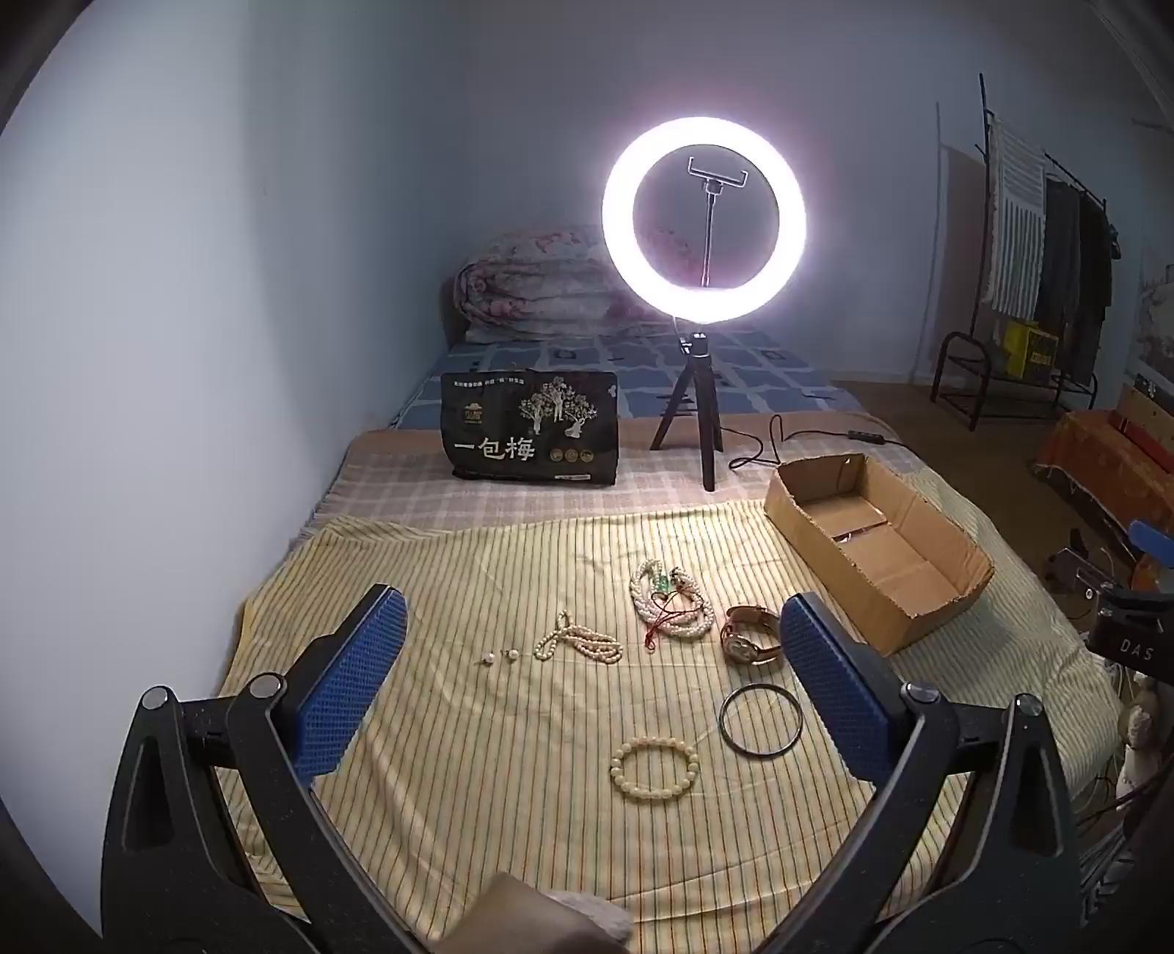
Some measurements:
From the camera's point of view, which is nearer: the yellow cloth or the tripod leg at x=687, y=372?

Closer: the yellow cloth

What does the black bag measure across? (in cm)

Around 14.5 cm, I'd say.

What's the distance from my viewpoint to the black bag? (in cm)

58.0 cm from the camera.

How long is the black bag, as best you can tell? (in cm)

My estimate is 23.6 cm.

